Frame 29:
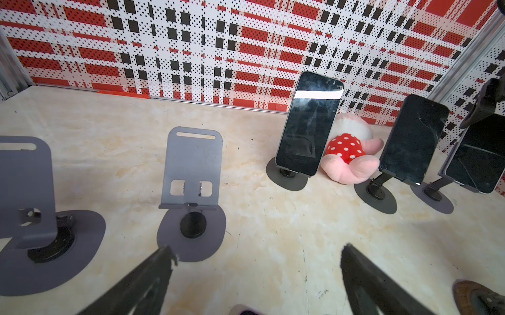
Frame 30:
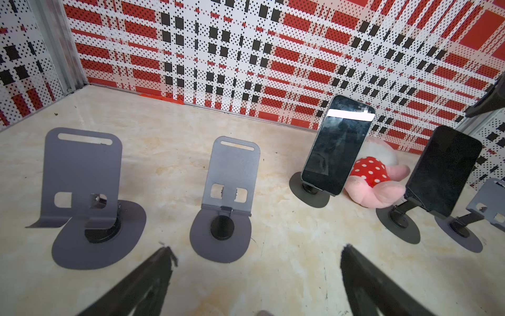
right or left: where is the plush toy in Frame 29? Right
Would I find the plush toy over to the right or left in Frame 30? Right
